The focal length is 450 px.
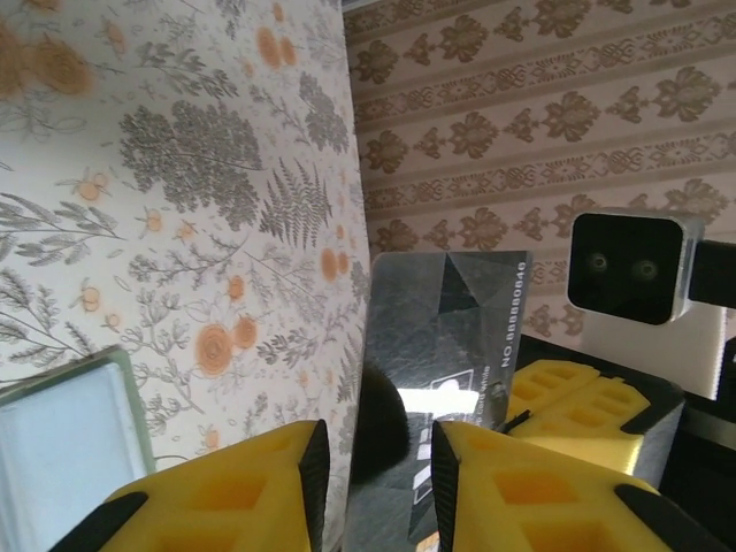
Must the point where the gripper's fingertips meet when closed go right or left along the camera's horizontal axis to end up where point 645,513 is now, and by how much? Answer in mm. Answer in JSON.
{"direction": "right", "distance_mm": 33}

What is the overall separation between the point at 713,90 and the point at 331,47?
0.482 meters

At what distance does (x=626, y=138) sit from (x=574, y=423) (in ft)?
1.908

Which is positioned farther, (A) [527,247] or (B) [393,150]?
(B) [393,150]

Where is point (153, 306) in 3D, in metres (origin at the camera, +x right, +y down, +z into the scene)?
(-0.143, 0.019, 0.292)

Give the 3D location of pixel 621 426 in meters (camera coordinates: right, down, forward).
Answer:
(0.070, 0.042, 0.125)

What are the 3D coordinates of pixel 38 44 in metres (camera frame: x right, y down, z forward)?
(-0.178, -0.124, 0.236)

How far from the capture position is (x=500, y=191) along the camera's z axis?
65.2cm

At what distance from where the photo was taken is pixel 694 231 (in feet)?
0.522

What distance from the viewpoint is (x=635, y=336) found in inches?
6.95

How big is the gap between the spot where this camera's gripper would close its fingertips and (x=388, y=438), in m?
0.002

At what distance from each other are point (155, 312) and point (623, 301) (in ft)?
0.883

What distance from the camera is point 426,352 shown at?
9.2 cm

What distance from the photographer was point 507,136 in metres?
0.642

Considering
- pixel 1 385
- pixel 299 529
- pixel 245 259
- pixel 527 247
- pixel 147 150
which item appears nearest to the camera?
pixel 299 529

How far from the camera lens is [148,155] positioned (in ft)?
0.978

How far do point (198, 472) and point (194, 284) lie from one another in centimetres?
28.0

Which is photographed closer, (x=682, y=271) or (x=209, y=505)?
(x=209, y=505)

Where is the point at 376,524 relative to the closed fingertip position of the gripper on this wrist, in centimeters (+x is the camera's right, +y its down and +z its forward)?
(-0.1, 2.2, 0.8)

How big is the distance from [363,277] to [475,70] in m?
0.344

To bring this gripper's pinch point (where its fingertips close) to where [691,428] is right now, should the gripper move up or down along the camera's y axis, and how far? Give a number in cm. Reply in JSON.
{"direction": "down", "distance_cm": 2.0}

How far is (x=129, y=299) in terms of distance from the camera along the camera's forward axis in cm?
27.5

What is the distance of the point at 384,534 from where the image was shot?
0.104 meters

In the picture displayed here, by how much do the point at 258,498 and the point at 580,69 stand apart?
68.7 centimetres

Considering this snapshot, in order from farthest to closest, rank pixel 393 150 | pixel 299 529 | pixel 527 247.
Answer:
pixel 393 150 > pixel 527 247 > pixel 299 529

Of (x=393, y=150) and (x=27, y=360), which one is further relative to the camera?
(x=393, y=150)

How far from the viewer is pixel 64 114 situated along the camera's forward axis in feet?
0.807
